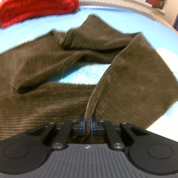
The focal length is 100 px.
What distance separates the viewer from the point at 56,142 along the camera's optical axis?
5.9 centimetres

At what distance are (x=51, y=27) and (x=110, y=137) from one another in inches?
18.01

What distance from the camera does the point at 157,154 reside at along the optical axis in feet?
0.134

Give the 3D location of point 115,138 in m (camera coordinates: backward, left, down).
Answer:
(-0.065, -0.019, 0.035)

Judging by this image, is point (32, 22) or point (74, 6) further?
point (74, 6)

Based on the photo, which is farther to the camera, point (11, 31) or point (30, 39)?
point (11, 31)

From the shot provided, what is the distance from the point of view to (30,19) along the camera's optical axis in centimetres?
43.2

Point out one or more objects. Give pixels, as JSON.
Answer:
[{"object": "pant leg", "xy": [137, 82]}, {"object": "red blanket", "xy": [34, 9]}]

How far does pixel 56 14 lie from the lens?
45.6 centimetres

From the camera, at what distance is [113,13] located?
0.511 m

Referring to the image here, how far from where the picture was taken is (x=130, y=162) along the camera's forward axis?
0.041 meters

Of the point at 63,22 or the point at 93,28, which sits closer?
the point at 93,28

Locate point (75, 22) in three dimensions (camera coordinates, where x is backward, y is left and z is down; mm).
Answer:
(-396, 59, -305)

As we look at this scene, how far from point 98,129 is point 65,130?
3.1 centimetres

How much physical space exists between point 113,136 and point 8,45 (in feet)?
1.557

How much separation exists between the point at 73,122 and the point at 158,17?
4.096 ft

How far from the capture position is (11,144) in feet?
0.153

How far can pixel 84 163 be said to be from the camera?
42 mm
